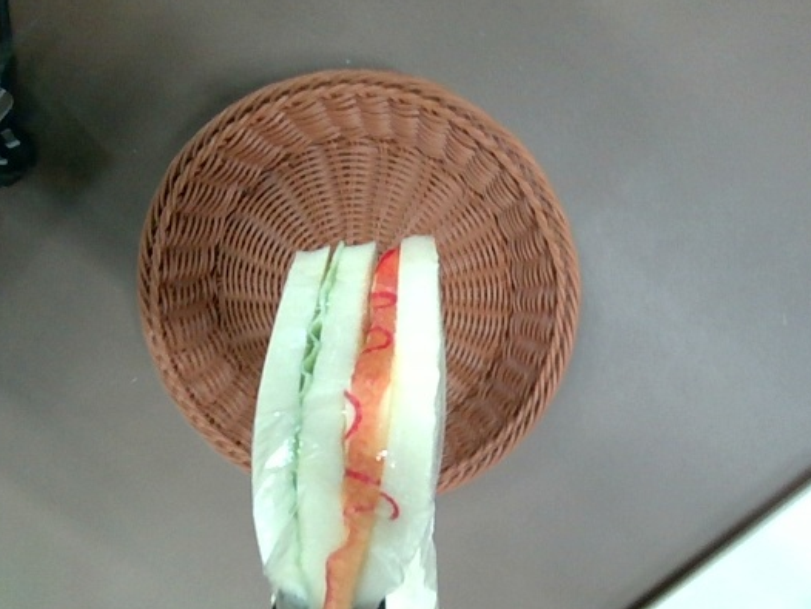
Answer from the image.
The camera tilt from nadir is 13°.
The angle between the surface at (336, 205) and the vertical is 85°.
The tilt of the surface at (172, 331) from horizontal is 61°.
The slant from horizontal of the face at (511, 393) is 63°.
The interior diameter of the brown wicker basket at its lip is 265 mm.
